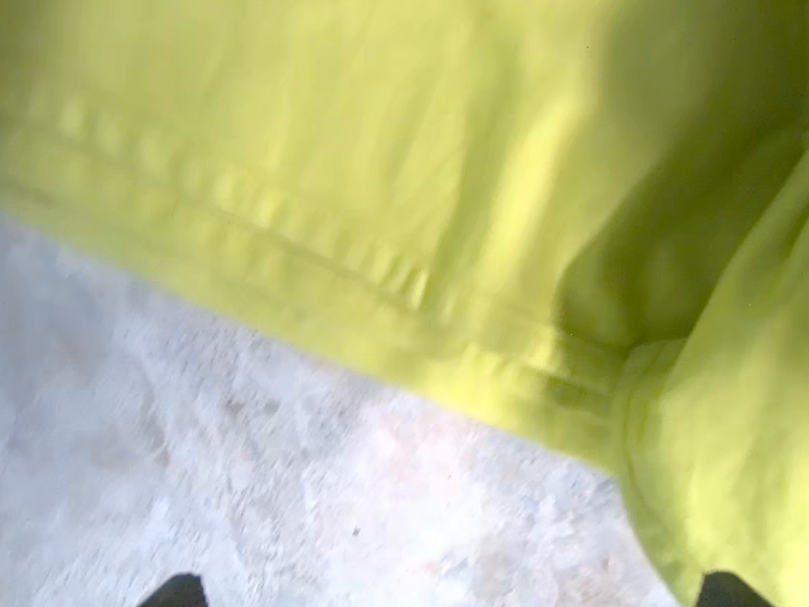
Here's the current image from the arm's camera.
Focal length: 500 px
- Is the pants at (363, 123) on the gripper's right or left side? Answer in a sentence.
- Horizontally, the pants at (363, 123) is offset from the gripper to the left.
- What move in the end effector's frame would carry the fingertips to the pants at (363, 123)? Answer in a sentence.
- The fingertips will meet the pants at (363, 123) after a gripper-frame move of 2.4 cm to the left, 6.8 cm up and 8.2 cm forward.
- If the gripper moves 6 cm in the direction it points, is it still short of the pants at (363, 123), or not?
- Yes
